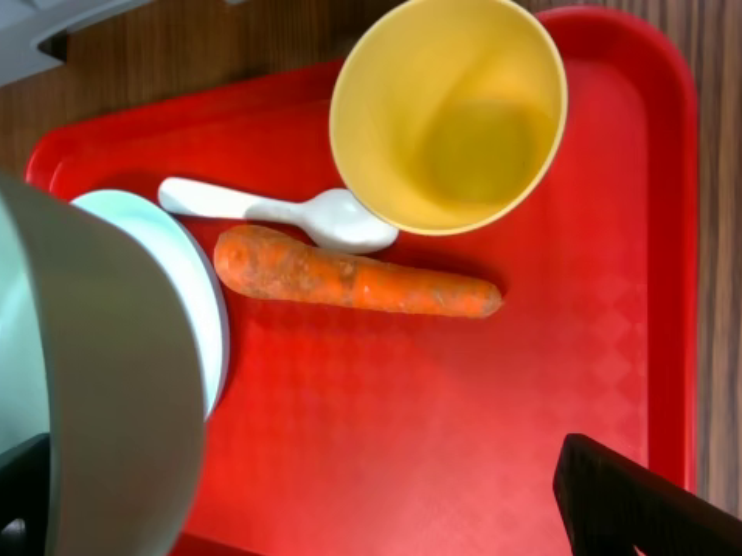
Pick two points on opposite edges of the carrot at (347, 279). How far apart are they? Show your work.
Actual size ≈ 14.1 cm
Edges: (215, 253), (495, 309)
Size in the image = √((495 - 215)² + (309 - 253)²) = 286 px
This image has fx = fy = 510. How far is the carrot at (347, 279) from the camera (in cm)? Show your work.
Distance from the camera = focal length · actual size / size in the image = 510 · 14.1 / 286 = 25.1 cm
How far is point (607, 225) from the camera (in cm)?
21.3
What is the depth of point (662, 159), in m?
0.197
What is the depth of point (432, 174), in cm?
23.5
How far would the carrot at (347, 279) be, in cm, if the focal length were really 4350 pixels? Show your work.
Distance from the camera = focal length · actual size / size in the image = 4350 · 14.1 / 286 = 214.5 cm
